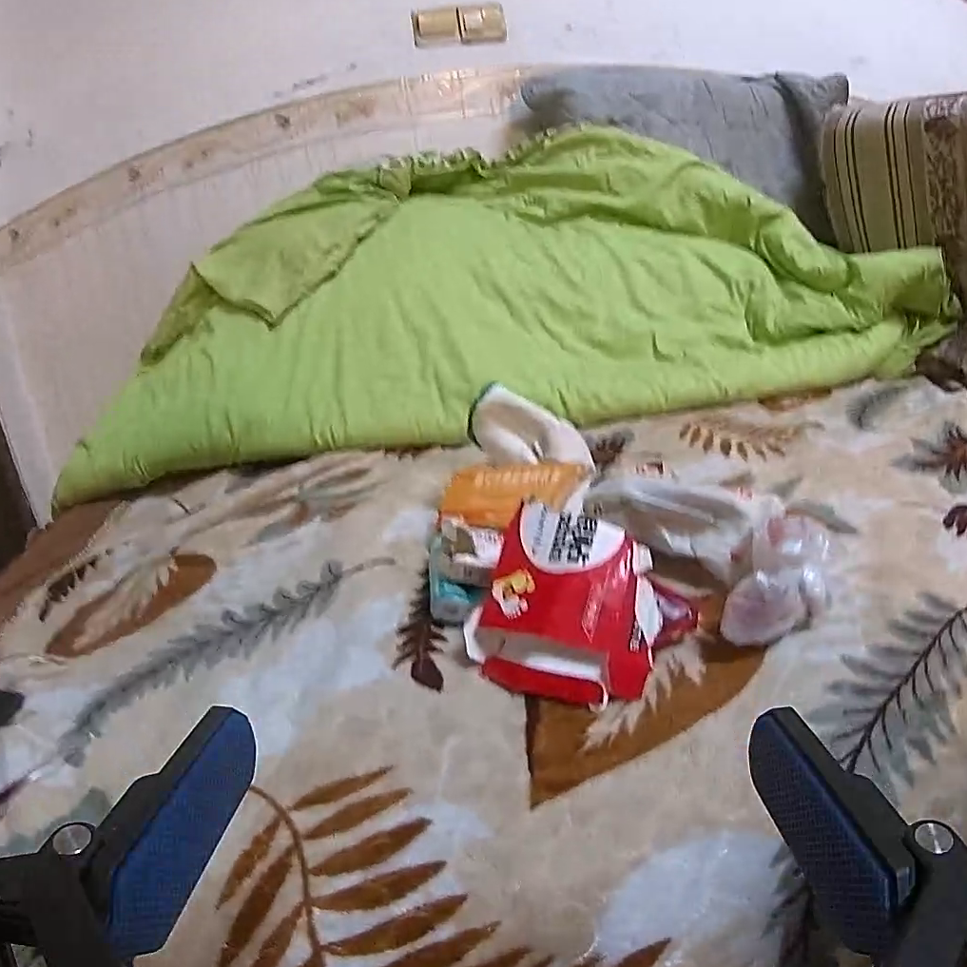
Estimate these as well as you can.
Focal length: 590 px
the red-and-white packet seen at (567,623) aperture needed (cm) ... 8
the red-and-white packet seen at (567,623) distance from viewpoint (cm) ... 26
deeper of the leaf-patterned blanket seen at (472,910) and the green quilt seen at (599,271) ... green quilt
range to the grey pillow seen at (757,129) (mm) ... 810
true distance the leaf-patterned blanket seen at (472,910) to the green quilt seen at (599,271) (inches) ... 29
